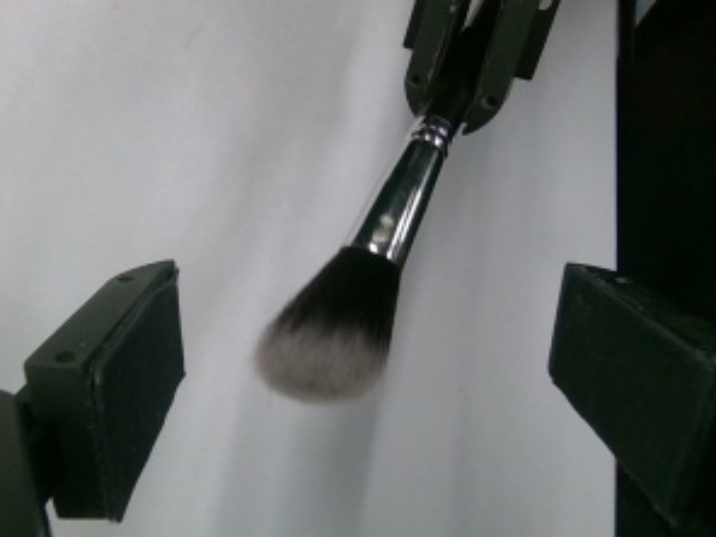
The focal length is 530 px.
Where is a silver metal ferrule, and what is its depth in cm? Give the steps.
Location: (395, 211)
Edge pixels: (385, 177), (430, 195)
Size in the image = sqrt((430 - 385)**2 + (195 - 177)**2) = 48 px
Actual size ~ 1.2 cm
Depth = focal length * actual size / size in the image = 530 * 1.2 / 48 = 13.2 cm
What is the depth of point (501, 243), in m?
0.226
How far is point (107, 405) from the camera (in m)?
0.070
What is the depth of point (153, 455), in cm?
18.3
